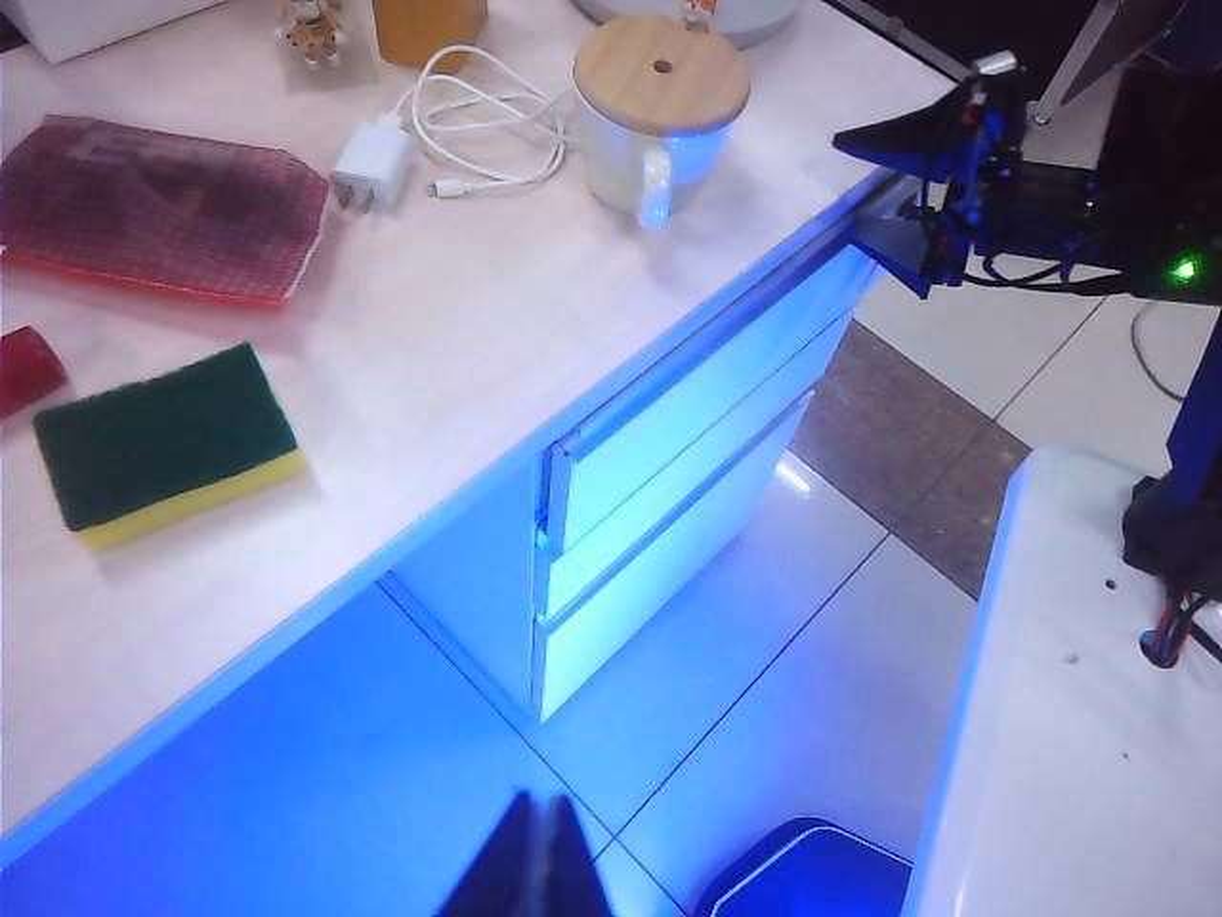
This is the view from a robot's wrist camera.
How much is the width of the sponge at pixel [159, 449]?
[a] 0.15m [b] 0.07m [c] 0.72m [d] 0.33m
b
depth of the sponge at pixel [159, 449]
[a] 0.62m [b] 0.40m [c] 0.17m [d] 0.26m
b
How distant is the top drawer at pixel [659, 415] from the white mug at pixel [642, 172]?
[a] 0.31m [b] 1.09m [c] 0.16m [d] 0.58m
c
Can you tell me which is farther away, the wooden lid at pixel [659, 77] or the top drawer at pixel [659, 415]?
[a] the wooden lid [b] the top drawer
b
